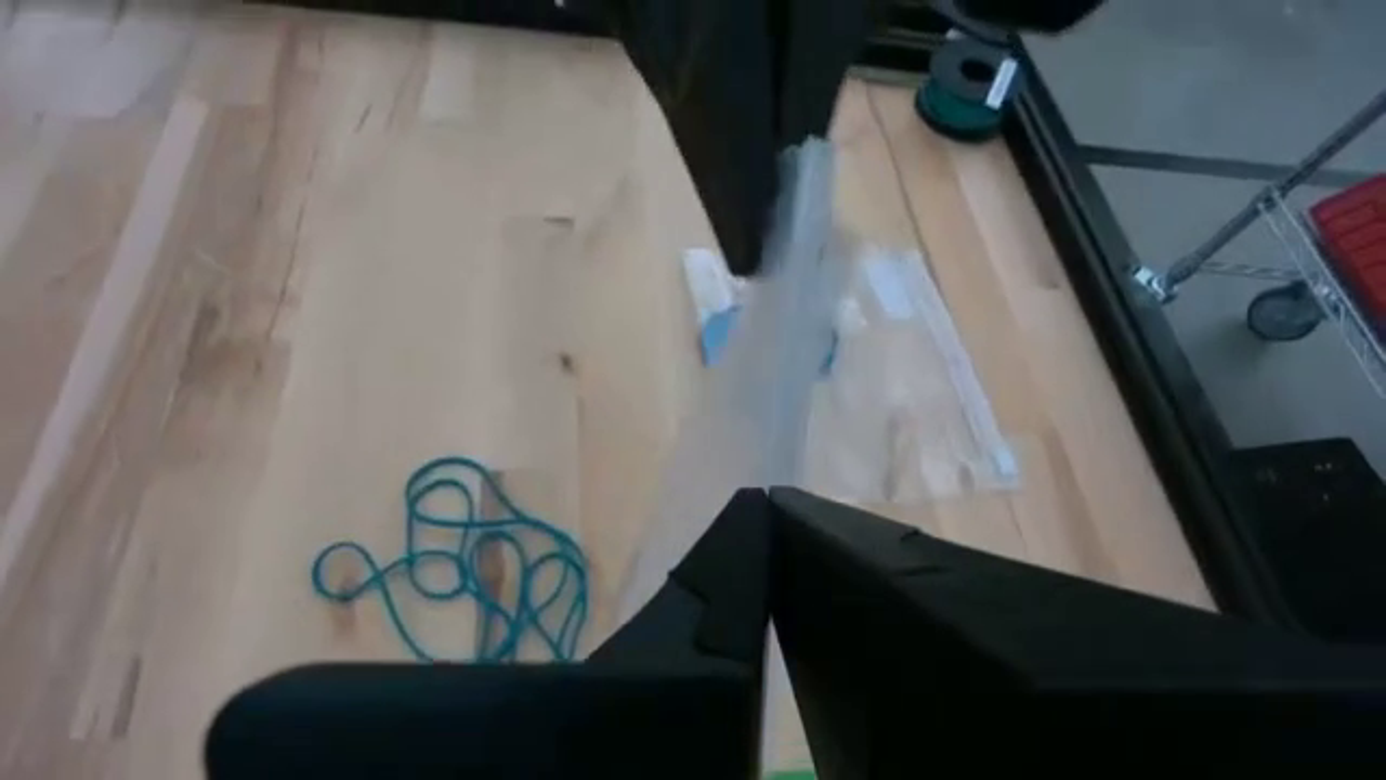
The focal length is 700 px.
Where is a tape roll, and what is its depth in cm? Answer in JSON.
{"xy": [964, 94], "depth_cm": 47.8}
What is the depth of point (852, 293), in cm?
40.9
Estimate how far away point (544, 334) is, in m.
0.36
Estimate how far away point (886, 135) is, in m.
0.49
